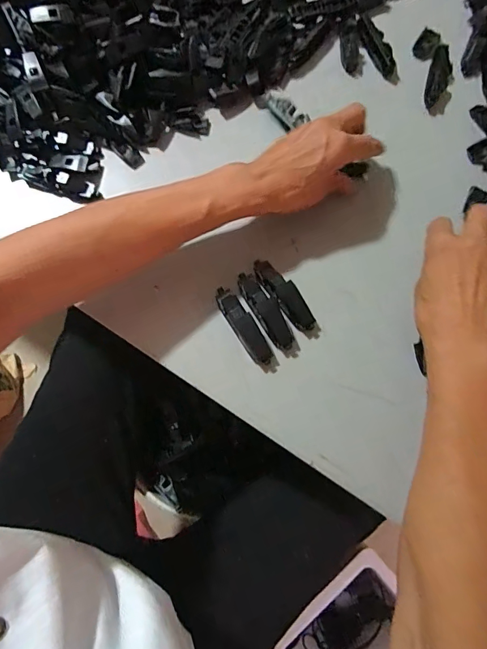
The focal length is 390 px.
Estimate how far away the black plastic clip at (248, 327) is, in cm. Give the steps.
Endpoints: (219, 287), (268, 365)
Real size ≈ 8.4 cm
Size in pixels = √((268 - 219)² + (365 - 287)²) = 92 px
Distance = focal length · real size / size in pixels = 390 · 8.4 / 92 = 35.6 cm
